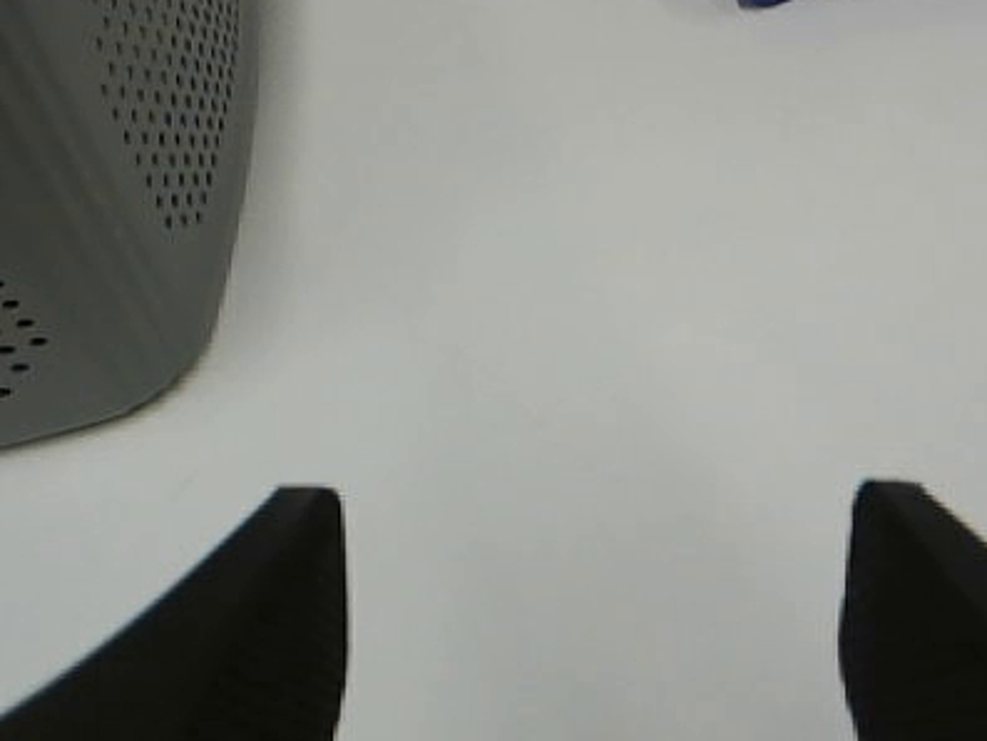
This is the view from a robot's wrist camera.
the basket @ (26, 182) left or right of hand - left
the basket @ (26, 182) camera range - 0.35 meters
